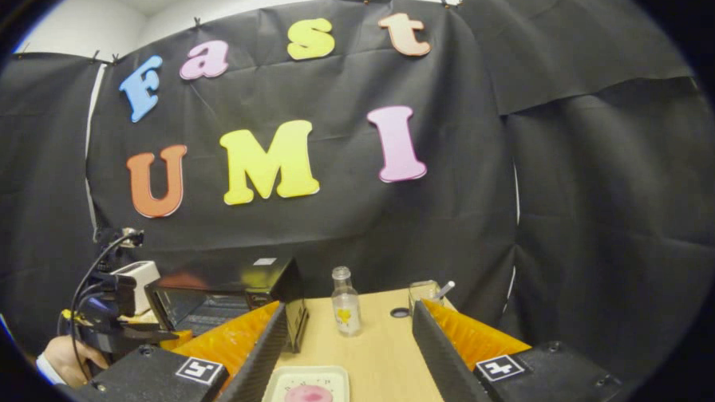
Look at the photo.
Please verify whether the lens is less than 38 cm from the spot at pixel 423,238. No
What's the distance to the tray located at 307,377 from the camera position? About 34.7 cm
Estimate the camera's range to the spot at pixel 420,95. About 85.0 cm
